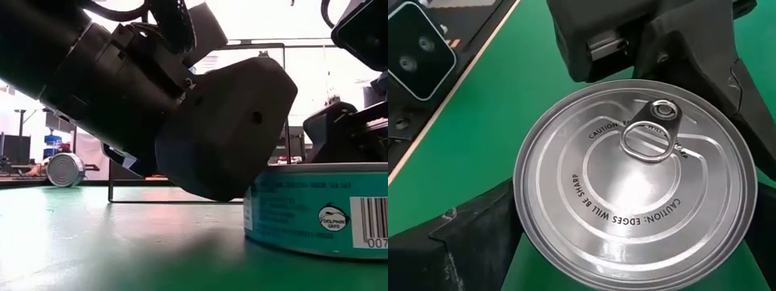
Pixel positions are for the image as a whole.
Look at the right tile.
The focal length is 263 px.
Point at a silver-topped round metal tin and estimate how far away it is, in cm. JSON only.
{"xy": [636, 190], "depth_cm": 9.5}
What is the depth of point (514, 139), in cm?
14.9
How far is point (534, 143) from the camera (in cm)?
10.1
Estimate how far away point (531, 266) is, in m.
0.114
